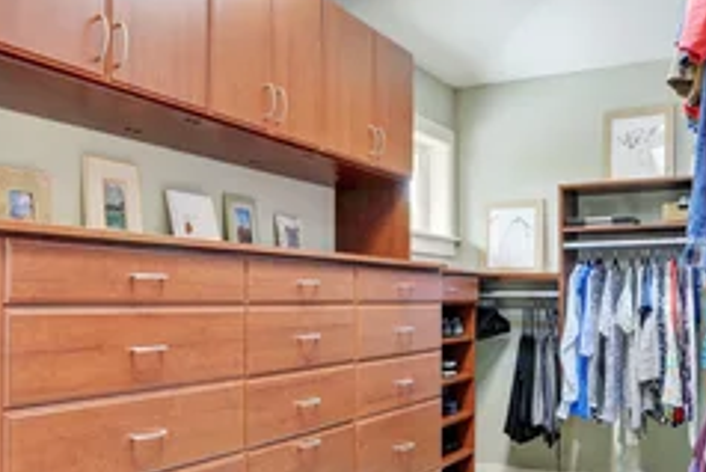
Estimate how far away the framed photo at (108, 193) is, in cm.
240.0
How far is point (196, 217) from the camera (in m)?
2.699
